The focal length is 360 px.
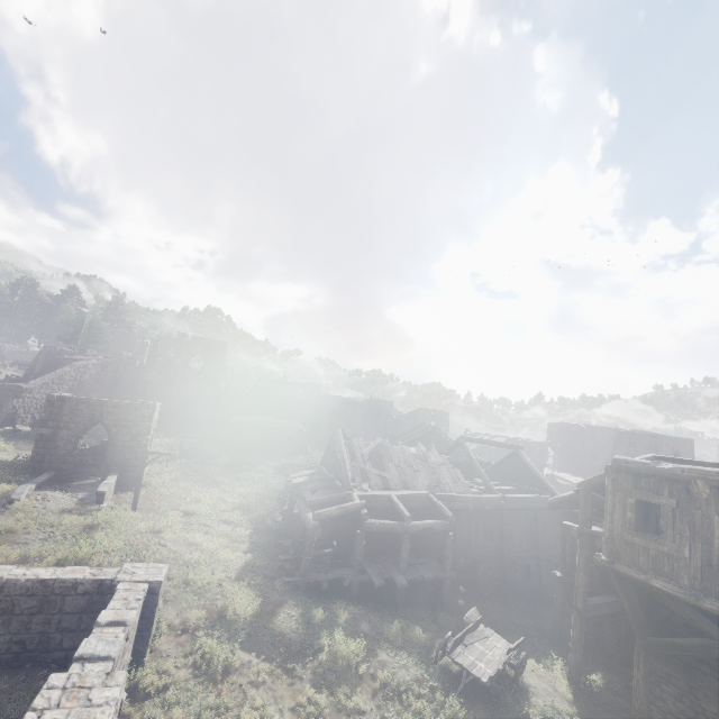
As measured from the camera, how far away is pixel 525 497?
2180 cm

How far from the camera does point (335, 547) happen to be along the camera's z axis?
1911 cm

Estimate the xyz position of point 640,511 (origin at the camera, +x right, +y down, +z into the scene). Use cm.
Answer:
(827, 447, 1056)

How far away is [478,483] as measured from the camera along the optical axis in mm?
25891

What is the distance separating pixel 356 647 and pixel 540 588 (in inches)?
556

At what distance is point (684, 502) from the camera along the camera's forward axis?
955cm

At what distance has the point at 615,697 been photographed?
42.9 feet

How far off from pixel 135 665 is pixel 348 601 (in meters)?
8.52

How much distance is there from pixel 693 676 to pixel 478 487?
45.5ft

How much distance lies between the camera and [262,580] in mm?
15555

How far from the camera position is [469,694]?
11.7 metres

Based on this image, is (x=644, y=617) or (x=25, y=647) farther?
(x=644, y=617)

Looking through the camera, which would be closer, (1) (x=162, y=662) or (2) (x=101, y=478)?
(1) (x=162, y=662)

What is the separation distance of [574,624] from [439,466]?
10607 millimetres

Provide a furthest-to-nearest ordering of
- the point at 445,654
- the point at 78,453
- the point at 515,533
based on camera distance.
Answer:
the point at 78,453
the point at 515,533
the point at 445,654

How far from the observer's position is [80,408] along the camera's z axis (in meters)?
23.0

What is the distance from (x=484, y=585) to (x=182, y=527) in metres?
17.2

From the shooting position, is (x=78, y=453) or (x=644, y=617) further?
(x=78, y=453)

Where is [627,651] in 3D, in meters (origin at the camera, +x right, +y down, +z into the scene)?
(11.70, 12.73, 15.70)

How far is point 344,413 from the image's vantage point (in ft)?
260

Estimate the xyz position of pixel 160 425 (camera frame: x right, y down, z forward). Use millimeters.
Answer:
(-23037, 7592, 41531)

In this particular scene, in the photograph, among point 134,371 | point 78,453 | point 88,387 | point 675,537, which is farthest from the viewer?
point 134,371

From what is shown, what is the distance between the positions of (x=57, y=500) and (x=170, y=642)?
37.5 feet
